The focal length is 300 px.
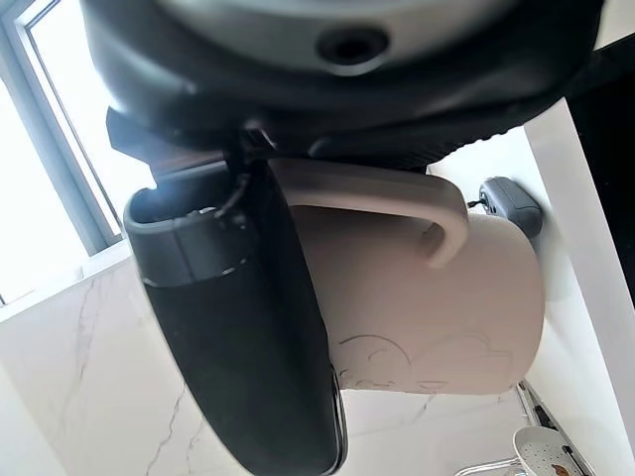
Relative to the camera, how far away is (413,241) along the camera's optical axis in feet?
0.31

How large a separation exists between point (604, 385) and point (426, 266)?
1.177ft

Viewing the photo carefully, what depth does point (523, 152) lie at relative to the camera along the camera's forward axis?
11.09 inches

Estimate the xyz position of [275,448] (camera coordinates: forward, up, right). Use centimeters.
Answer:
(7.5, -4.9, -1.0)

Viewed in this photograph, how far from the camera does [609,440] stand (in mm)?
339

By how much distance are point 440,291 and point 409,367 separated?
0.090 feet

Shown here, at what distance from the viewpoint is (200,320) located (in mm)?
60

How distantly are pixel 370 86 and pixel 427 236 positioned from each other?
0.06 metres

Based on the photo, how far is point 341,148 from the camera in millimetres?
60

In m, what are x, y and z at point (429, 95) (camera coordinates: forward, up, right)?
(0.050, 0.026, 0.019)

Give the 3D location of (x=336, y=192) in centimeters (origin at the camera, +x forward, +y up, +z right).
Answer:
(7.3, 1.4, 0.5)

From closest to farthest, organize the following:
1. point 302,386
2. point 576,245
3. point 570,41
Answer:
point 570,41
point 302,386
point 576,245

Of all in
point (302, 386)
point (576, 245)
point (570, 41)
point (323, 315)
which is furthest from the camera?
point (576, 245)

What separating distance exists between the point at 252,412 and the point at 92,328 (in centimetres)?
113.3

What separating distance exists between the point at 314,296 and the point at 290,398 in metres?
0.02

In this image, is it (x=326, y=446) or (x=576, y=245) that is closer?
(x=326, y=446)

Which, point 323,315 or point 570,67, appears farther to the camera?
point 323,315

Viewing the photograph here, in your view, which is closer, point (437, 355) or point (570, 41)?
point (570, 41)

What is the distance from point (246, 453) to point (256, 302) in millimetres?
42

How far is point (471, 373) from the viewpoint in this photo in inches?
4.05

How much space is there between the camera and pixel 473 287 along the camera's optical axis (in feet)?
0.33

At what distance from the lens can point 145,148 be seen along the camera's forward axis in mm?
56

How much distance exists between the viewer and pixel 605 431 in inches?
13.42
